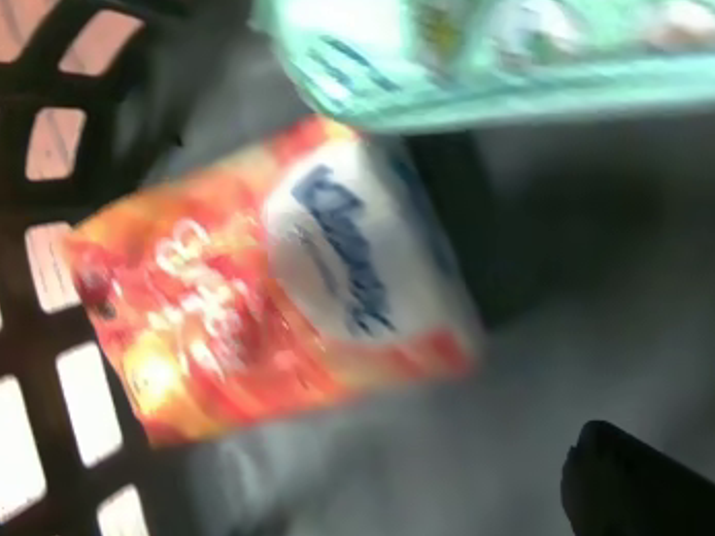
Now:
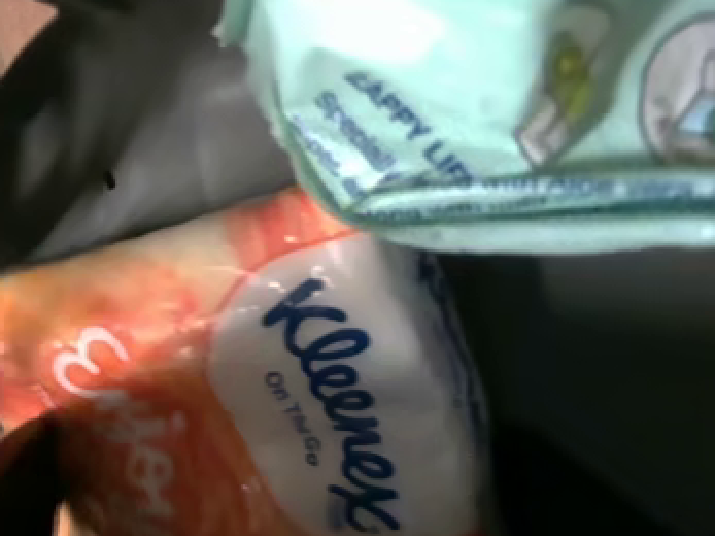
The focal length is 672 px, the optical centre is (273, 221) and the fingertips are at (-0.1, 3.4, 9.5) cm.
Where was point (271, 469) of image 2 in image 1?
[304, 301]
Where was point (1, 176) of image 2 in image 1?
[103, 143]
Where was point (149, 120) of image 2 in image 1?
[204, 94]
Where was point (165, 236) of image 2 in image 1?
[228, 155]
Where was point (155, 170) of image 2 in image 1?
[211, 130]
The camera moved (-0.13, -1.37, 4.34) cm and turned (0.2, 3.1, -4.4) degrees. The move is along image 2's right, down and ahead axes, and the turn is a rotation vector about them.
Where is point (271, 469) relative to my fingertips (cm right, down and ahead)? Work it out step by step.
Match in image 1: (304, 301)
Lens distortion: small
Without the rotation = (304, 301) rotated by (-0.2, -3.1, 4.4) degrees = (261, 304)
Disparity in y = 304 - 469 = -165 px
Pixels from centre = 304 - 221 = 83 px
Depth = (focal length * move down - pixels from centre * move ahead) / disparity = (672 * (-1.37) - 83 * 4.34) / (-165) = (-920.64 - 360.22) / (-165) = -1280.86 / (-165) = 7.8 cm
Right of the camera = (x - centre x) * depth / focal length = (271 - 273) * 7.8 / 672 = 0.0 cm
Down from the camera = (y - centre y) * depth / focal length = (469 - 221) * 7.8 / 672 = 2.9 cm
From the fingertips = (right, down, depth) - fingertips = (0.0, 2.9, 7.8) - (-0.1, 3.4, 9.5) = (0.1, -0.5, -1.7) cm
Between the fingers? maybe
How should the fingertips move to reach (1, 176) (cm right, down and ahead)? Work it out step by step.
Match in image 1: (103, 143)
Lens distortion: small
Without the rotation = (103, 143) rotated by (-0.2, -3.1, 4.4) degrees = (70, 130)
Disparity in x = 70 - 1 = 69 px
Pixels from centre = 70 - 273 = -203 px
Depth = (focal length * move right - pixels from centre * move ahead) / disparity = (672 * (-0.13) - (-203) * 4.34) / 69 = (-87.36 - (-881.02)) / 69 = 793.66 / 69 = 11.5 cm
Right of the camera = (x - centre x) * depth / focal length = (1 - 273) * 11.5 / 672 = -4.7 cm
Down from the camera = (y - centre y) * depth / focal length = (176 - 221) * 11.5 / 672 = -0.8 cm
From the fingertips = (right, down, depth) - fingertips = (-4.7, -0.8, 11.5) - (-0.1, 3.4, 9.5) = (-4.6, -4.2, 2.0) cm
Between the fingers? no
